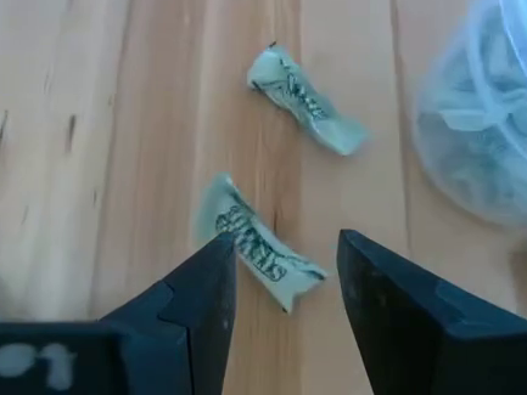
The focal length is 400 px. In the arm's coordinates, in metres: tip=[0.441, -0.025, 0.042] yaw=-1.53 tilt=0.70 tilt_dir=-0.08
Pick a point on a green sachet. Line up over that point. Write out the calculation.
Green sachet: at (286, 272)
Where the gripper would land: (275, 265)
Error right in the image ≈ 0.004 m
Error up in the image ≈ -0.002 m
Image right, in the arm's axes = (cos(yaw), sin(yaw)) = (cos(-1.53), sin(-1.53)) = (0.041, -0.999)
Image up, in the arm's axes = (-sin(yaw), cos(yaw)) = (0.999, 0.041)
Move = error right × image right + error up × image up = 0.004 × (0.041, -0.999) + (-0.002) × (0.999, 0.041) = (-0.002, -0.004) m
Target = tip + move = (0.441, -0.025) + (-0.002, -0.004) = (0.439, -0.029) m
Distance to move = √((-0.002)² + (-0.004)²) = 0.004 m
Already lined up (within 0.02 m)? 0.004 < 0.02, so yes
